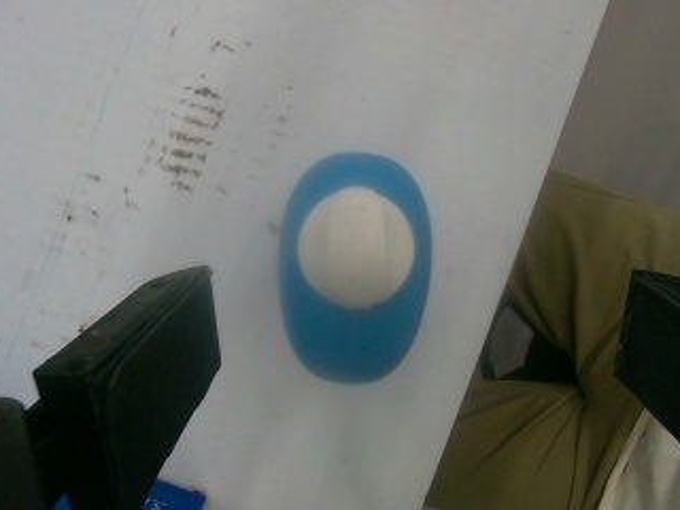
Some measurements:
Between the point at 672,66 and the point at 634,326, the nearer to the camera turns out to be the point at 634,326.
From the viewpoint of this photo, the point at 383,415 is 31.3 cm away.
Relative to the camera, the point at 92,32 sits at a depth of 32.3 cm.
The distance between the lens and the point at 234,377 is 31.6 cm.
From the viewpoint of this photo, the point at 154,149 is 32.0 cm away.
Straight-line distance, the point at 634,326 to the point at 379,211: 6.3 cm.
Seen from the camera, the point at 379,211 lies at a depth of 12.0 cm.
